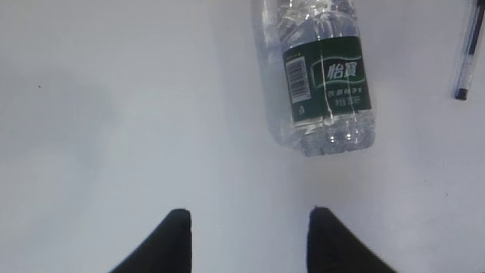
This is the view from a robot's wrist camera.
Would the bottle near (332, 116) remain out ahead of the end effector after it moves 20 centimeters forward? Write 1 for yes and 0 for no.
0
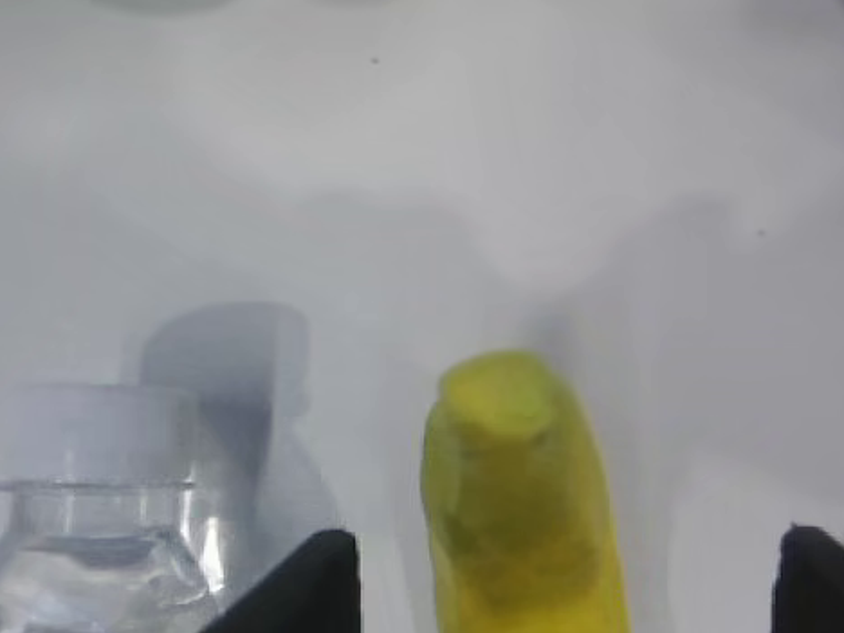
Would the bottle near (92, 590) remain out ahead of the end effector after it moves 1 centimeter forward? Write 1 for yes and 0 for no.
1
